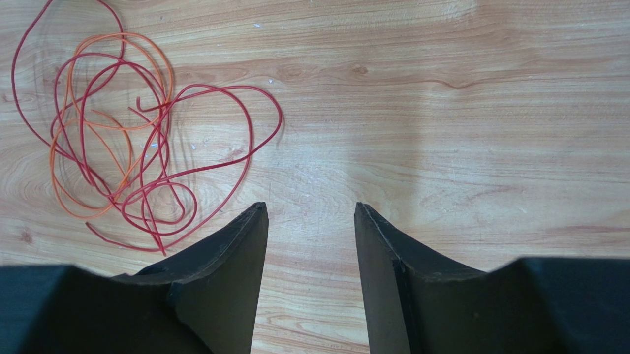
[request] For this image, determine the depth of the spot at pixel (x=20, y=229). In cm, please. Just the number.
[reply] 32.8
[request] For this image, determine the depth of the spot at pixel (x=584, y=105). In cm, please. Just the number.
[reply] 17.3
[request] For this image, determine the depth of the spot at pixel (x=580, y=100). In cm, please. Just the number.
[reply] 17.3
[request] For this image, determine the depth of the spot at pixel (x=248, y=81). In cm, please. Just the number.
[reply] 23.1
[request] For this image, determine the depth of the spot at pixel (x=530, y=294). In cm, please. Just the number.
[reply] 3.4
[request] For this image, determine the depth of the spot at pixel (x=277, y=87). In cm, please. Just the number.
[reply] 22.5
